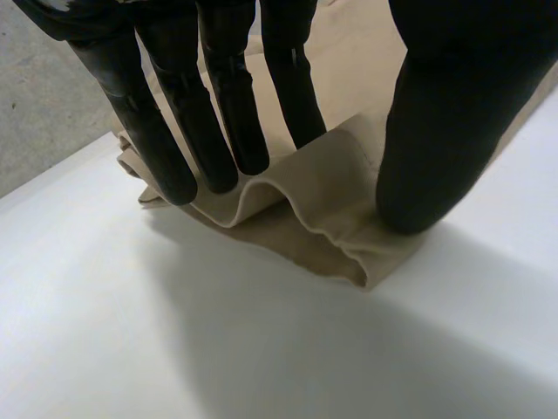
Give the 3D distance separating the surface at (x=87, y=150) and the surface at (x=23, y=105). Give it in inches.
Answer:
4 in
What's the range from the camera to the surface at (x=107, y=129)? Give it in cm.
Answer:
59 cm
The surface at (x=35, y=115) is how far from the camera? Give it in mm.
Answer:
528 mm
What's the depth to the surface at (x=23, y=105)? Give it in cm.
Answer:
52 cm
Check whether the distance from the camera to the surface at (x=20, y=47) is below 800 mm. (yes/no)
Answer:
yes
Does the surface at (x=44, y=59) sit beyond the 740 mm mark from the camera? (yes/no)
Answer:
no
